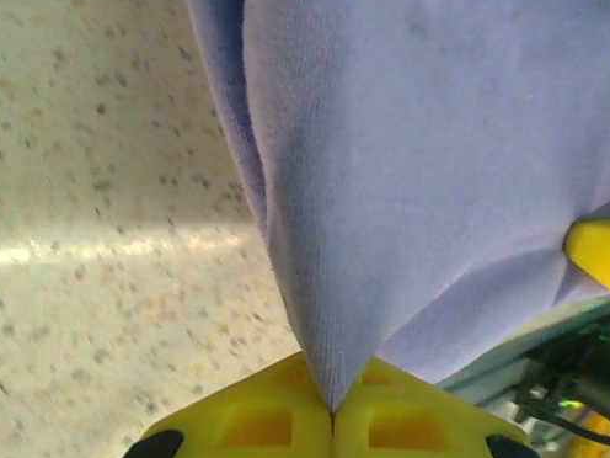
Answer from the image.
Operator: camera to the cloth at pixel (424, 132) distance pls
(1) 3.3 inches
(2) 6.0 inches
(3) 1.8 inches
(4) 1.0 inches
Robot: (2) 6.0 inches
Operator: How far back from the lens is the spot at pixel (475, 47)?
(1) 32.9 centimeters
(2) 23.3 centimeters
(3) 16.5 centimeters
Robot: (3) 16.5 centimeters
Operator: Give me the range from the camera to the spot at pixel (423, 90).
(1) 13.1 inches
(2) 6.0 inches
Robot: (2) 6.0 inches
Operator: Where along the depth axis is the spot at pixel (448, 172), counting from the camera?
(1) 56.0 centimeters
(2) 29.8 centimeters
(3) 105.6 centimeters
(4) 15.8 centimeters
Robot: (4) 15.8 centimeters
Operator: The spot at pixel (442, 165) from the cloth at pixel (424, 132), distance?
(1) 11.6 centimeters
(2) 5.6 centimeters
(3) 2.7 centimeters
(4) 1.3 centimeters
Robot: (4) 1.3 centimeters
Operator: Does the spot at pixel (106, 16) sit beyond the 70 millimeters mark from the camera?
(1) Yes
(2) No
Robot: (1) Yes
